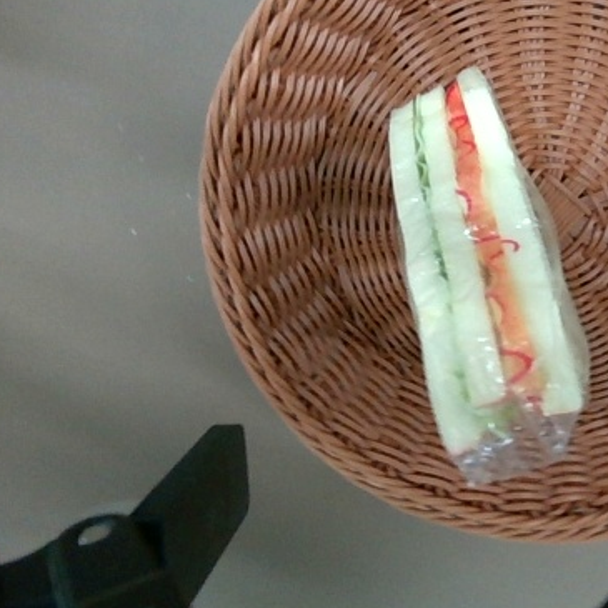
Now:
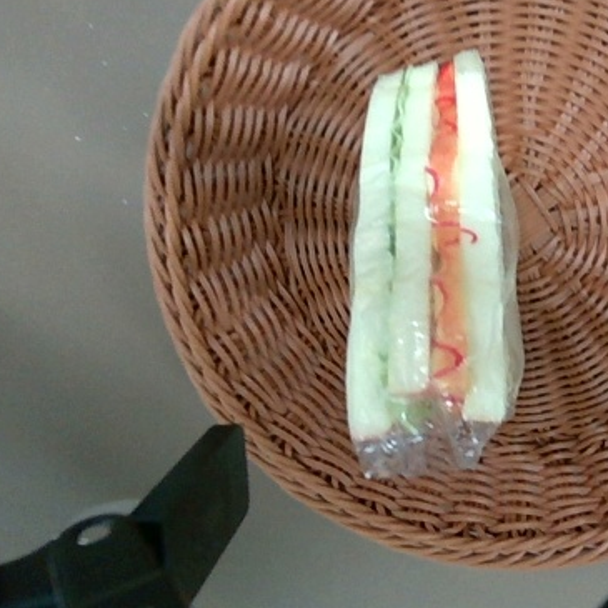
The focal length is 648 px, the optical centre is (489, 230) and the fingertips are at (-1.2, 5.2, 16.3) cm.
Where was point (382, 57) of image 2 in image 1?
[389, 92]
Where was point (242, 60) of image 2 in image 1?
[264, 129]
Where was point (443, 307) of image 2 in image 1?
[503, 317]
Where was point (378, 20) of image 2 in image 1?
[378, 59]
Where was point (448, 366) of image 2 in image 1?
[520, 370]
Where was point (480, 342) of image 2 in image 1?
[544, 342]
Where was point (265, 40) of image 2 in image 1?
[281, 106]
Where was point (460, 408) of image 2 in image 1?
[540, 406]
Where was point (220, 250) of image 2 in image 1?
[286, 304]
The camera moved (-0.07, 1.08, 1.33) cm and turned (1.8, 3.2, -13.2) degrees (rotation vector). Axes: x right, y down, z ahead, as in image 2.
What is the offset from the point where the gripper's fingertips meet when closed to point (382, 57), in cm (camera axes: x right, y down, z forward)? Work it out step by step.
Match in image 1: (389, 92)
Lens distortion: small
With the camera's turn undone = (389, 92) rotated by (-1.8, -3.2, 13.2) degrees = (385, 89)
Parallax in y = 89 − 57 = 32 px
Pixels from centre = 89 − 230 = -141 px
Depth = (focal length × move down − pixels from centre × move ahead) ÷ parallax = (648 × 1.08 − (-141) × 1.33) ÷ 32 = (699.84 − (-187.53)) ÷ 32 = 887.37 ÷ 32 = 27.7 cm
Right of the camera = (x − centre x) × depth ÷ focal length = (382 − 489) × 27.7 ÷ 648 = -4.6 cm
Down from the camera = (y − centre y) × depth ÷ focal length = (57 − 230) × 27.7 ÷ 648 = -7.4 cm
Offset = (right, down, depth) − fingertips = (-4.6, -7.4, 27.7) − (-1.2, 5.2, 16.3) = (-3.4, -12.6, 11.4) cm
Between the fingers? no
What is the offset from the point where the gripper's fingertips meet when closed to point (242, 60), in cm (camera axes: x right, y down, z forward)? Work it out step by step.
Match in image 1: (264, 129)
Lens distortion: small
With the camera's turn undone = (264, 129) rotated by (-1.8, -3.2, 13.2) degrees = (252, 94)
Parallax in y = 94 − 60 = 34 px
Pixels from centre = 94 − 230 = -136 px
Depth = (focal length × move down − pixels from centre × move ahead) ÷ parallax = (648 × 1.08 − (-136) × 1.33) ÷ 34 = (699.84 − (-180.88)) ÷ 34 = 880.72 ÷ 34 = 25.9 cm
Right of the camera = (x − centre x) × depth ÷ focal length = (242 − 489) × 25.9 ÷ 648 = -9.9 cm
Down from the camera = (y − centre y) × depth ÷ focal length = (60 − 230) × 25.9 ÷ 648 = -6.8 cm
Offset = (right, down, depth) − fingertips = (-9.9, -6.8, 25.9) − (-1.2, 5.2, 16.3) = (-8.7, -12.0, 9.6) cm
Between the fingers? no
